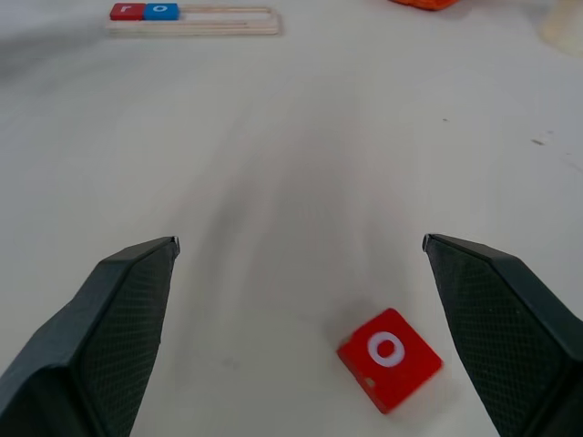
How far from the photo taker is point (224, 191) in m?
0.220

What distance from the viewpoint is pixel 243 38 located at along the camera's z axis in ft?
1.171

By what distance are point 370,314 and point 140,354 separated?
0.117 metres

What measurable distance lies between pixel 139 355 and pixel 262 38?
351 millimetres

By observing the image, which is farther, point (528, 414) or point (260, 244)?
point (260, 244)

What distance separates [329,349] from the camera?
0.158 metres

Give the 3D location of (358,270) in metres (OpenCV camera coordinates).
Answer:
(0.036, 0.027, 0.183)

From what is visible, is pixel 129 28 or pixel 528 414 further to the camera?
pixel 129 28

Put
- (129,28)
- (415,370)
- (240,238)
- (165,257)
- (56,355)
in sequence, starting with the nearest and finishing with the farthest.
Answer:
(56,355) < (165,257) < (415,370) < (240,238) < (129,28)

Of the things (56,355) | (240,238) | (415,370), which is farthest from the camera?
(240,238)

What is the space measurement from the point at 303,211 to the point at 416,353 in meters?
0.098

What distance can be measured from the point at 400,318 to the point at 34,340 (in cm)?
13.5

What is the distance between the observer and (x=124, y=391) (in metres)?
0.067

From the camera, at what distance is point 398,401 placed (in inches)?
5.34

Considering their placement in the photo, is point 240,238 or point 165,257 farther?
point 240,238

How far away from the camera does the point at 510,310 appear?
66 mm

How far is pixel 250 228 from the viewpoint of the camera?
0.661ft

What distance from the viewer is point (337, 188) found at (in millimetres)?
225

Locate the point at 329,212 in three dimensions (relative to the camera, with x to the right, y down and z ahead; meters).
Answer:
(0.025, -0.003, 0.211)

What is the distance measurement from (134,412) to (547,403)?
0.246ft

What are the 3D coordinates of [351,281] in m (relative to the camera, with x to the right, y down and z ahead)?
(0.032, 0.032, 0.179)

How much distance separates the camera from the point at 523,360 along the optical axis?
0.206 feet

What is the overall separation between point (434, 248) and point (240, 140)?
7.20 inches
